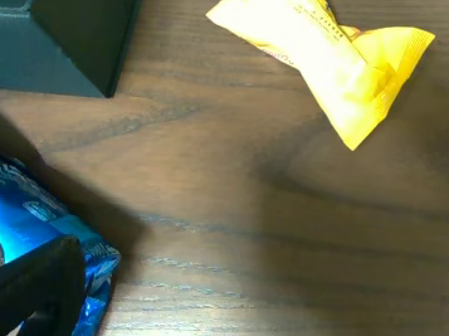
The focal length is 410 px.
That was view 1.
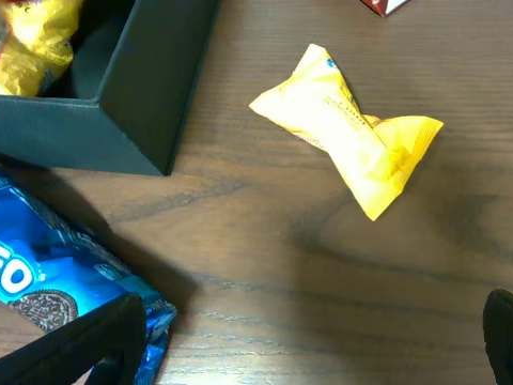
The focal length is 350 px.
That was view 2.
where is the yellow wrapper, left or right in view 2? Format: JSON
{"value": "right"}

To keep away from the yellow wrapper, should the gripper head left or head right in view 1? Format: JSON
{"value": "left"}

